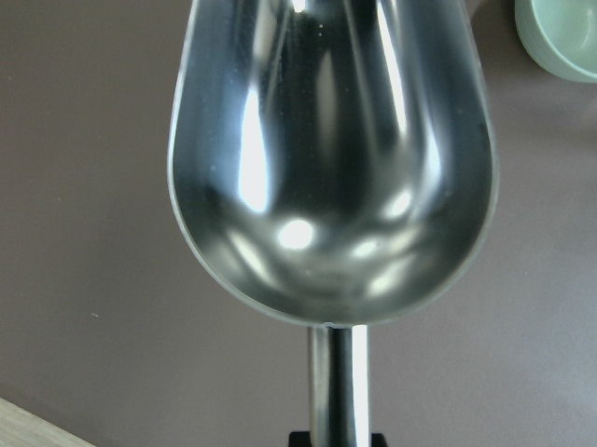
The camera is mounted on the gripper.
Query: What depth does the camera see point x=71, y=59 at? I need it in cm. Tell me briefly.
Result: About 34.3 cm from the camera.
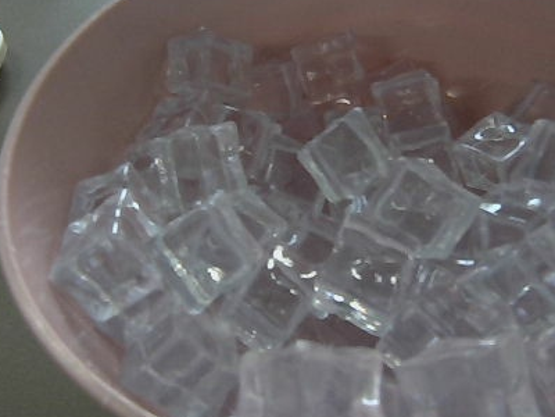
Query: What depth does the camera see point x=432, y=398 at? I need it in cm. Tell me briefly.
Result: About 14.1 cm from the camera.
